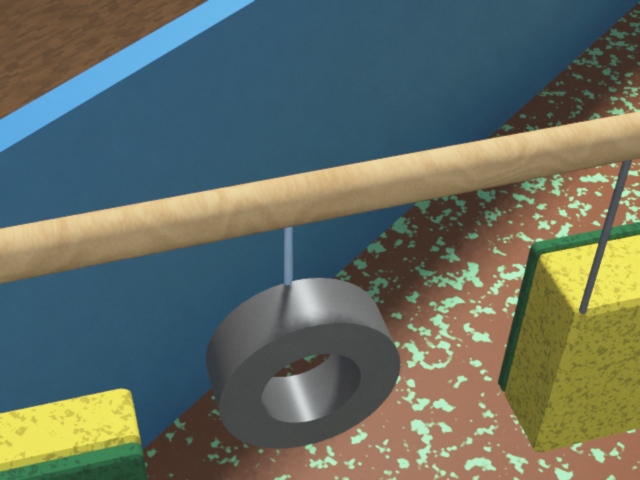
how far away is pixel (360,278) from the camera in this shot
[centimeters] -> I'd estimate 83.8 cm.
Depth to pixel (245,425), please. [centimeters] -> Roughly 31.4 cm.
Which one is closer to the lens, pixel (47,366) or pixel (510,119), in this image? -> Pixel (47,366) sits closer.
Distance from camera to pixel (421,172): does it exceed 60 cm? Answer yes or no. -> No.
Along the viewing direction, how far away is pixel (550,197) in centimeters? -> Close to 91.9 cm.
